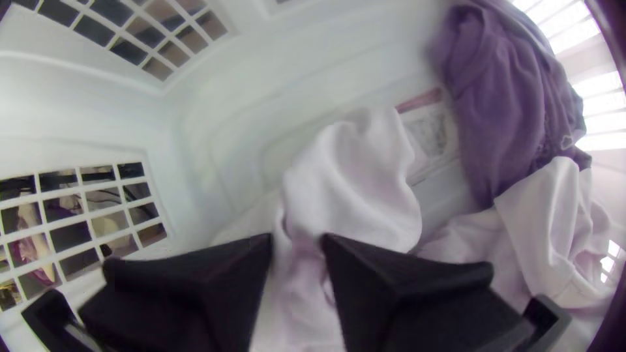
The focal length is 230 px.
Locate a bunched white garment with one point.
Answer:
(358,182)

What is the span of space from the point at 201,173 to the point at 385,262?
19.2 cm

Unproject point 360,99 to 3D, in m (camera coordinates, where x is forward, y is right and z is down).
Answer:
(0.179, 0.054, -0.069)

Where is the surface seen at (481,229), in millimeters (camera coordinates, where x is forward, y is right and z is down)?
(134, 149, 40)

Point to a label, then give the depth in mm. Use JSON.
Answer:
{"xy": [430, 133], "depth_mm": 171}

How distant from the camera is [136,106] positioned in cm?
16.4

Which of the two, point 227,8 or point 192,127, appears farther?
point 192,127

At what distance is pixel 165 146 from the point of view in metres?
0.198

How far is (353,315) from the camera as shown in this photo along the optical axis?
0.068m

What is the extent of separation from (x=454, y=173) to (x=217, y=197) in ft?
0.731

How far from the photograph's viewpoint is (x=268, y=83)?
189 millimetres

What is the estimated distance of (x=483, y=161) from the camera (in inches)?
5.65

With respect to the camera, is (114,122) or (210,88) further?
(210,88)

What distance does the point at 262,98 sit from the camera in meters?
0.192

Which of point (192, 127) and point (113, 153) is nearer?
point (113, 153)

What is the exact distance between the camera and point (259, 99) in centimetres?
19.2

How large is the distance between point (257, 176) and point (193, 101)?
4.06 inches

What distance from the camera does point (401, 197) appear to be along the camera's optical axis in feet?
0.420

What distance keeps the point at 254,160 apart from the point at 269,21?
5.18 inches
